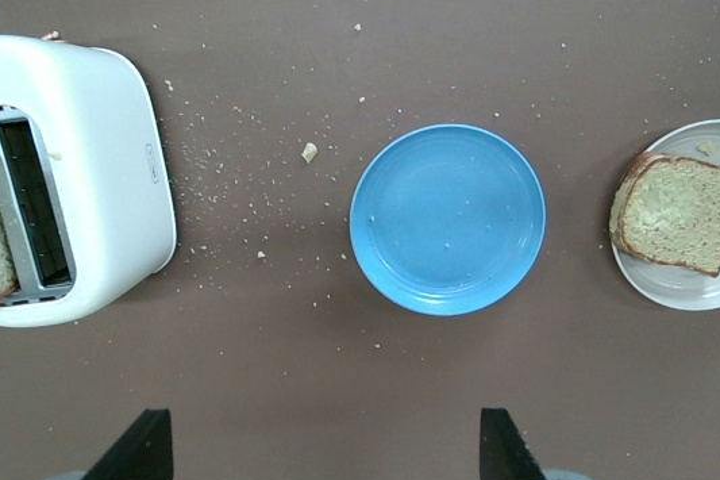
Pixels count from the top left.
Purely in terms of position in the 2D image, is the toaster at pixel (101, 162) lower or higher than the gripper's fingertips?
The toaster at pixel (101, 162) is higher in the 2D image.
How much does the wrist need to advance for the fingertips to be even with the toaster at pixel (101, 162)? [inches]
Looks like 9.9 in.
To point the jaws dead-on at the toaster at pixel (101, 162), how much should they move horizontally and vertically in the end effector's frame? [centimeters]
Go 19.3 cm left and 8.7 cm up.
